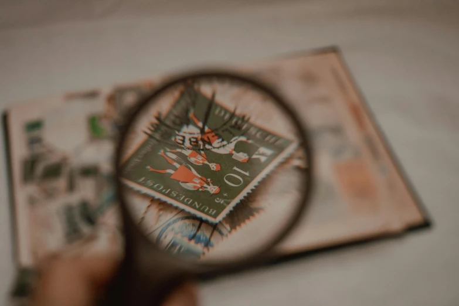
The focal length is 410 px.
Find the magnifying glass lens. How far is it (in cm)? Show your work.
Position in the image: (214, 168)
Endpoints: (119, 157), (309, 180)
Apparent span = sqrt((309 - 119)^2 + (180 - 157)^2) = 191 px
Real span ≈ 8.2 cm
Distance = focal length * real span / apparent span = 410 * 8.2 / 191 = 17.6 cm
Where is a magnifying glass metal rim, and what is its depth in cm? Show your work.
Position in the image: (278, 236)
Endpoints: (204, 275), (222, 71)
Apparent span = sqrt((222 - 204)^2 + (275 - 71)^2) = 205 px
Real span ≈ 7.0 cm
Distance = focal length * real span / apparent span = 410 * 7.0 / 205 = 14.0 cm
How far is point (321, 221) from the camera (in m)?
0.212
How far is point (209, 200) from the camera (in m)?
0.184
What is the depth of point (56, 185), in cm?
22.6
